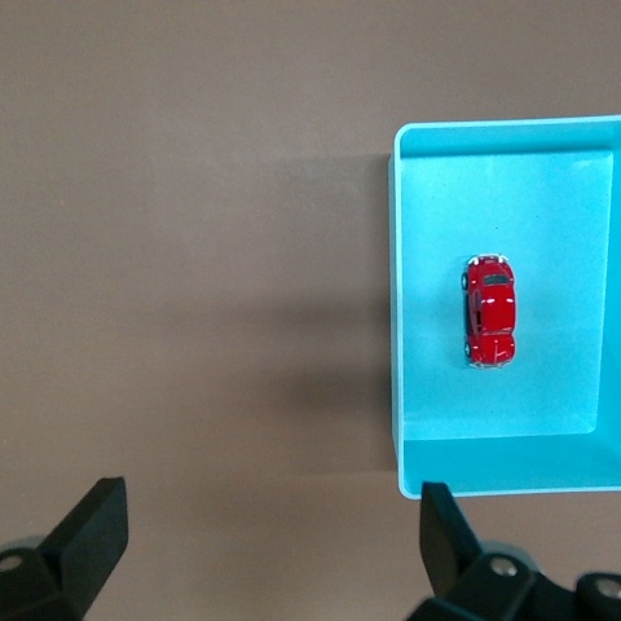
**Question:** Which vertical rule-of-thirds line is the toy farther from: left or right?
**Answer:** left

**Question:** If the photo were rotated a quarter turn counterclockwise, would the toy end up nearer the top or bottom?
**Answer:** top

